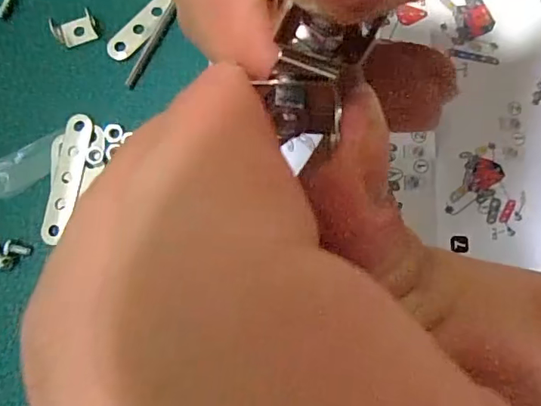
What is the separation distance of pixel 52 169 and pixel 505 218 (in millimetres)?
168

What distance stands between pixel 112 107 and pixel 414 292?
145 mm

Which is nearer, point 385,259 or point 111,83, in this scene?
point 385,259

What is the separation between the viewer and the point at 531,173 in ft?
0.572

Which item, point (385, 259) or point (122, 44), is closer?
point (385, 259)

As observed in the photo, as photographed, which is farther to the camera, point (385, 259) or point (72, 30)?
point (72, 30)

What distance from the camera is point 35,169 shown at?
0.580ft

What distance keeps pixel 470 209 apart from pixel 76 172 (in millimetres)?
146

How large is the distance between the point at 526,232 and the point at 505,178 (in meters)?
0.021

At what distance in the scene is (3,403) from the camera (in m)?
0.172

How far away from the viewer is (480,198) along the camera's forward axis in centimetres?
17.4

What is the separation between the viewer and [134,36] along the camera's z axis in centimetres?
18.3

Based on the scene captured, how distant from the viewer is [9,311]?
18.9cm

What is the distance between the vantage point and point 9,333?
18.3 centimetres

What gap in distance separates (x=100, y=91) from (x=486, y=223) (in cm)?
15.3

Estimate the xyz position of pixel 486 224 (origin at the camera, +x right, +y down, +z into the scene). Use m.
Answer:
(0.078, 0.008, 0.173)

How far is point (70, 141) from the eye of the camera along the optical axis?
0.584 ft

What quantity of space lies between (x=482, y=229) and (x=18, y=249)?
169 millimetres

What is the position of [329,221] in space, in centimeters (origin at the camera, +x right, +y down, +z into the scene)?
(0.9, 0.3, 7.0)

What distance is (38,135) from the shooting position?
7.06 inches

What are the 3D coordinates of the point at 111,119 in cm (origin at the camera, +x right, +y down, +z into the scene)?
(-6.1, -3.2, 17.9)
